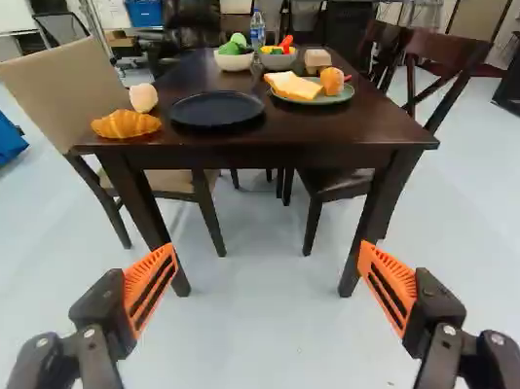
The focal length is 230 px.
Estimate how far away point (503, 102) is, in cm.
260.1
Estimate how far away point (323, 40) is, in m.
3.285
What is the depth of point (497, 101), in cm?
264.2
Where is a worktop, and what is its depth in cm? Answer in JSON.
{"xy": [286, 132], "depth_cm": 53.8}
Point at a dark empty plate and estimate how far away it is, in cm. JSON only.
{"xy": [216, 110], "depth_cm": 62.4}
